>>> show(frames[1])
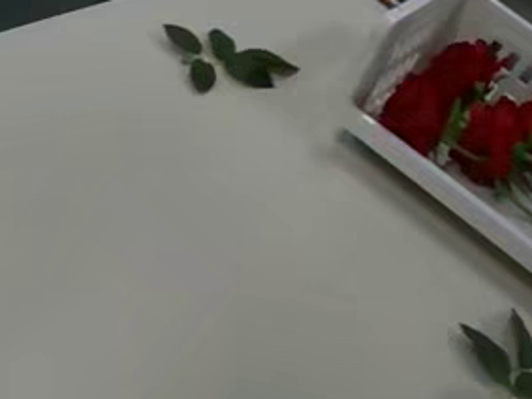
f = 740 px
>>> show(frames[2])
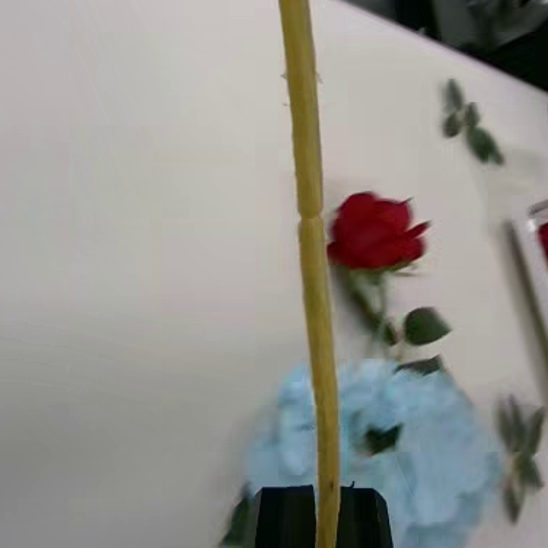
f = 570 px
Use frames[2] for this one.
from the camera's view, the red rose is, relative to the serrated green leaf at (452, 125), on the left.
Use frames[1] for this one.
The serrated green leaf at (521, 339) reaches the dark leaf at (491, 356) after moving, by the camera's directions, 1.6 inches left, 0.5 inches down and 1.4 inches back.
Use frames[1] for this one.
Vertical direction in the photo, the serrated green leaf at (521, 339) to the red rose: up.
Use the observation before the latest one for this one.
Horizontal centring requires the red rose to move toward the left.
